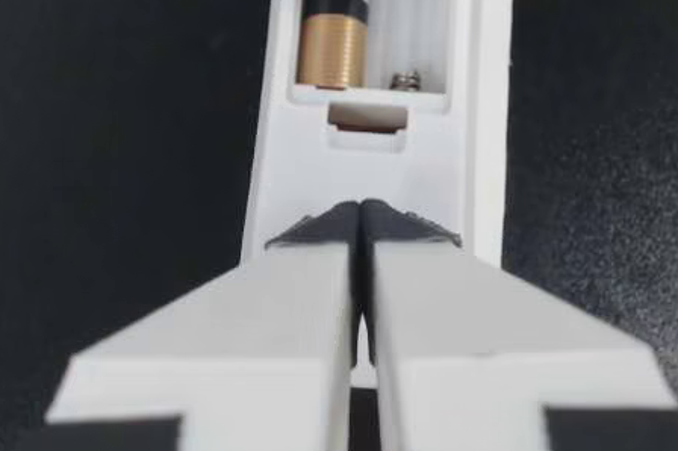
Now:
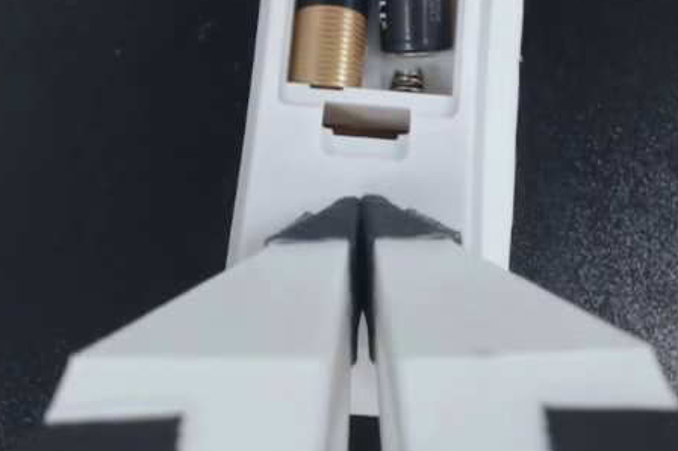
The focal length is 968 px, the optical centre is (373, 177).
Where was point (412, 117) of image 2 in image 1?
[409, 114]
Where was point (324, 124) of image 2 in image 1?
[329, 122]
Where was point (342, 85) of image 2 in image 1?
[346, 86]
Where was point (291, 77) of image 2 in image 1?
[298, 80]
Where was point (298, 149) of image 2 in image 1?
[306, 143]
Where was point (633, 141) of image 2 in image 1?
[614, 137]
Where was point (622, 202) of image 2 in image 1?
[605, 192]
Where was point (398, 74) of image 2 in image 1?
[397, 76]
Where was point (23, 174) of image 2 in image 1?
[54, 174]
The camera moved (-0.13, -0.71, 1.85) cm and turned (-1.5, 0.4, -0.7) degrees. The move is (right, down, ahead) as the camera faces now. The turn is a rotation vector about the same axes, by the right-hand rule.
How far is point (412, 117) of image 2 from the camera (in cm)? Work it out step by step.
Same point in image 1: (409, 114)
Lens distortion: small
With the camera's turn undone = (409, 114) rotated by (1.5, -0.4, 0.7) degrees = (403, 89)
Disparity in y = 89 - 117 = -28 px
Pixels from centre = 89 - 177 = -88 px
Depth = (focal length * move down - pixels from centre * move ahead) / disparity = (968 * (-0.71) - (-88) * 1.85) / (-28) = (-687.28 - (-162.8)) / (-28) = -524.48 / (-28) = 18.7 cm
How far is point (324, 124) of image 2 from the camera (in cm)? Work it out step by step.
Same point in image 1: (329, 122)
Lens distortion: small
With the camera's turn undone = (329, 122) rotated by (1.5, -0.4, 0.7) degrees = (323, 96)
Disparity in y = 96 - 124 = -28 px
Pixels from centre = 96 - 177 = -81 px
Depth = (focal length * move down - pixels from centre * move ahead) / disparity = (968 * (-0.71) - (-81) * 1.85) / (-28) = (-687.28 - (-149.85)) / (-28) = -537.43 / (-28) = 19.2 cm
